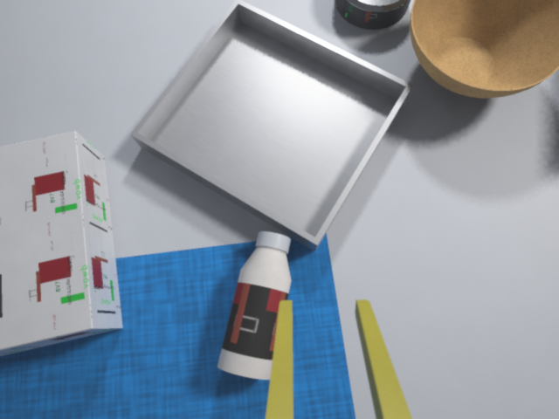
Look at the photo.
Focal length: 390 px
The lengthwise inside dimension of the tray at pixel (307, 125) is 19.9 cm.
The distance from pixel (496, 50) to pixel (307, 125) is 22.2 cm.
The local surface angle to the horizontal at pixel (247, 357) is 5 degrees.
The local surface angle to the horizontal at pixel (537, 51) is 55 degrees.
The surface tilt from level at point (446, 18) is 45 degrees.
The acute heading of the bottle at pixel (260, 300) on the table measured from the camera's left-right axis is 78 degrees.
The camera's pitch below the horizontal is 74 degrees.
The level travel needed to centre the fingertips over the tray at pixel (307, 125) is 19.8 cm.
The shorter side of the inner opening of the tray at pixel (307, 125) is 17.9 cm.
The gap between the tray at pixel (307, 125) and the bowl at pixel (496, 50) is 1.7 cm.
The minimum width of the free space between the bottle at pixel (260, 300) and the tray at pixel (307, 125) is 0.6 cm.
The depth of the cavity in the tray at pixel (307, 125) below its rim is 2.6 cm.
